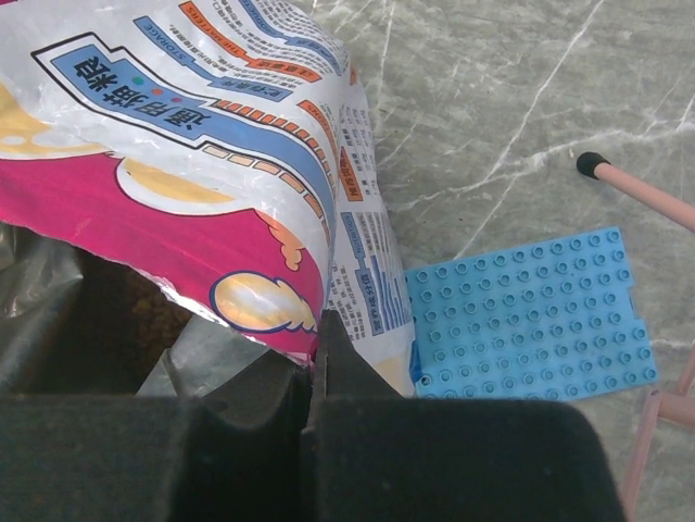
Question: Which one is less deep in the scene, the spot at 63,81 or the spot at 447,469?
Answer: The nearer one is the spot at 447,469.

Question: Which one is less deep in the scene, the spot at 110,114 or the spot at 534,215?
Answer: The nearer one is the spot at 110,114.

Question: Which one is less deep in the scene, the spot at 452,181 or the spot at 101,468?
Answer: The nearer one is the spot at 101,468.

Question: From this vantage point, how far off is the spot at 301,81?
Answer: The spot at 301,81 sits about 18.5 cm away.

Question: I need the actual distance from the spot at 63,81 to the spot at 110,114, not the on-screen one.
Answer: 1.9 cm

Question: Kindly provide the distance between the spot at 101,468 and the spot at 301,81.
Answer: The distance is about 17.6 cm.

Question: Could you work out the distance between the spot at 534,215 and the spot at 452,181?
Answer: About 7.7 cm apart.

